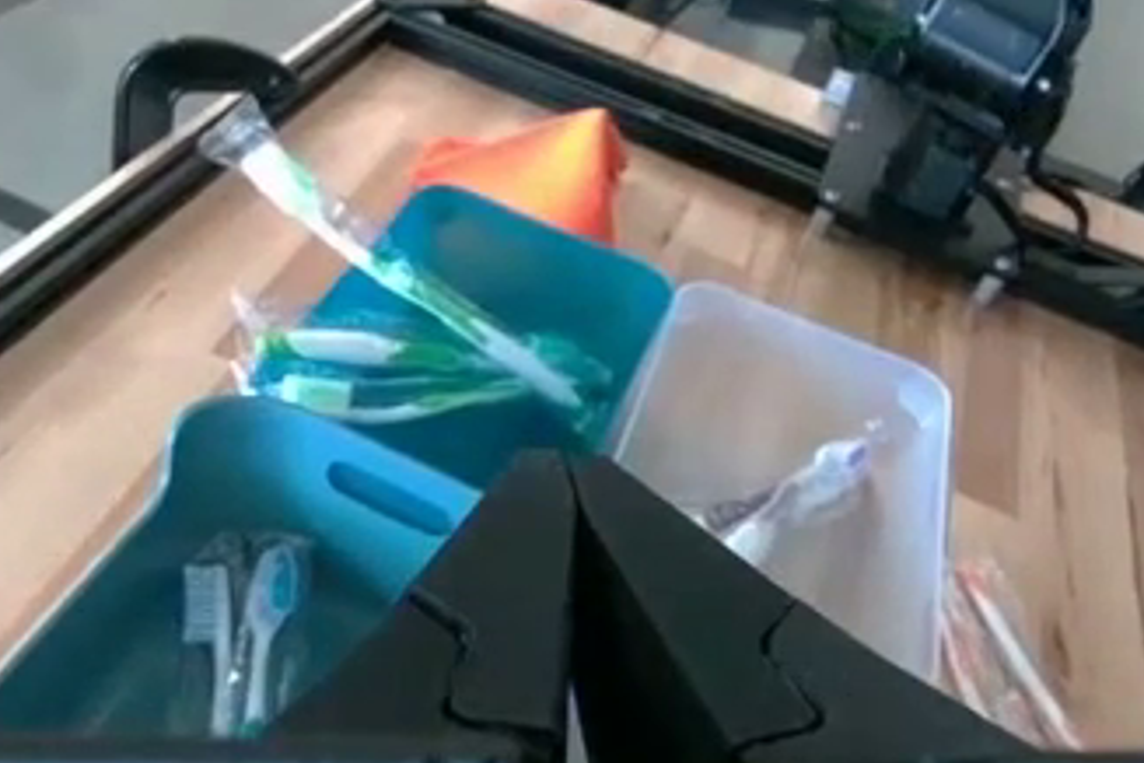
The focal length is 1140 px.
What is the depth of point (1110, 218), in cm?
75.5
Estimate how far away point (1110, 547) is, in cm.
53.9
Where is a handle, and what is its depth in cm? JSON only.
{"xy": [190, 68], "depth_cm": 62.8}
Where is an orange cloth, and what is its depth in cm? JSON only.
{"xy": [547, 166], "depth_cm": 57.9}
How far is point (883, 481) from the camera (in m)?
0.501
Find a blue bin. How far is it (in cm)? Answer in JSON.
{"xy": [267, 470], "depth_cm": 39.8}
